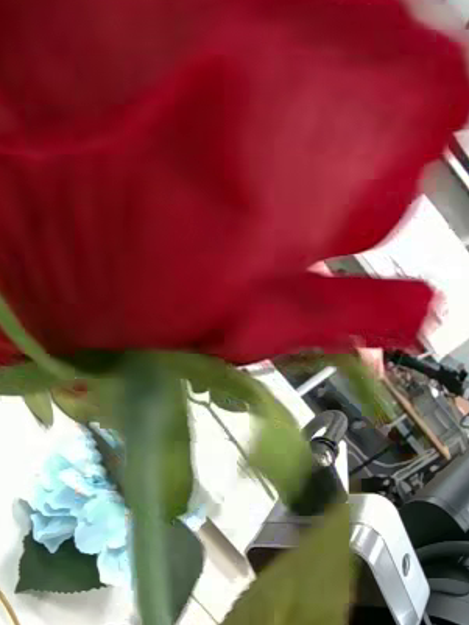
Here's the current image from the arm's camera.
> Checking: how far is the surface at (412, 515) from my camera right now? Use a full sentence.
The depth of the surface at (412, 515) is 0.270 m.
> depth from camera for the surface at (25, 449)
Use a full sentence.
The camera sees the surface at (25, 449) at a depth of 0.523 m.
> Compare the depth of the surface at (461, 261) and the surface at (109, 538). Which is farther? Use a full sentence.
Between the surface at (461, 261) and the surface at (109, 538), the object deeper in the scene is the surface at (461, 261).
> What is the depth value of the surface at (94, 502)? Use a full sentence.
The estimated depth of the surface at (94, 502) from the camera is 0.442 m.
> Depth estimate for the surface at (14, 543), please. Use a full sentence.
The camera is separated from the surface at (14, 543) by 0.446 m.
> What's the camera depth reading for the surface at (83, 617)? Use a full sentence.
The range from the camera to the surface at (83, 617) is 0.448 m.
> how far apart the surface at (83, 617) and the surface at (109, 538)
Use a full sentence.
The distance of the surface at (83, 617) from the surface at (109, 538) is about 0.070 m.
